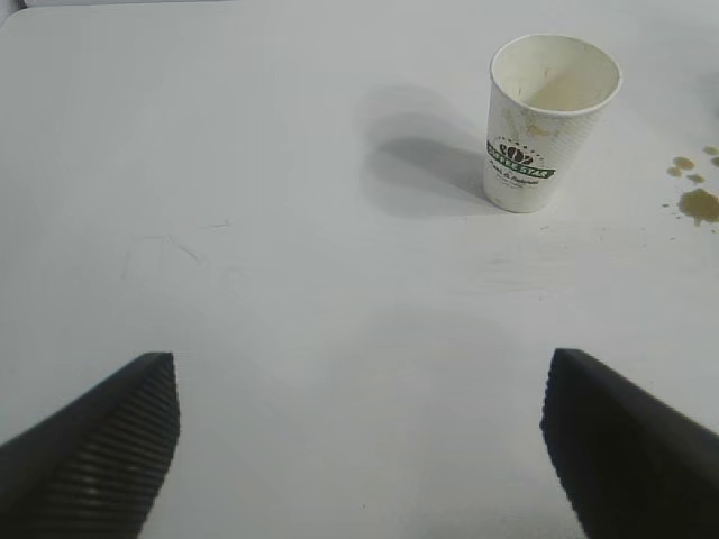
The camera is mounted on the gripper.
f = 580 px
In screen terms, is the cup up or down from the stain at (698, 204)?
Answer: up
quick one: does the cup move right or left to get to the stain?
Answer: right
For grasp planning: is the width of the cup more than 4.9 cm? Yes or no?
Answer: yes
